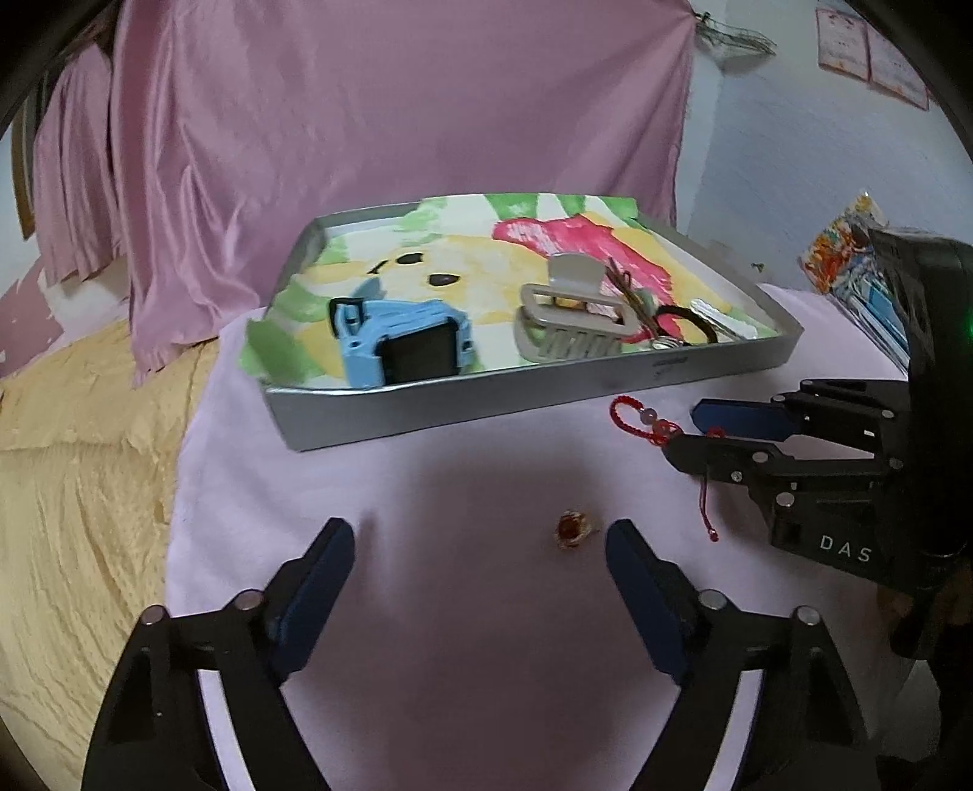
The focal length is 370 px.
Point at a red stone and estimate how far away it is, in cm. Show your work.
Position in the image: (572, 528)
Endpoints: (558, 543), (586, 515)
Size in the image = sqrt((586 - 558)^2 + (543 - 515)^2) = 40 px
Real size: about 1.4 cm
Distance = focal length * real size / size in the image = 370 * 1.4 / 40 = 12.9 cm
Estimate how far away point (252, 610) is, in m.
0.06
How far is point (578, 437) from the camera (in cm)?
16.5
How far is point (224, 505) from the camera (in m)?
0.13
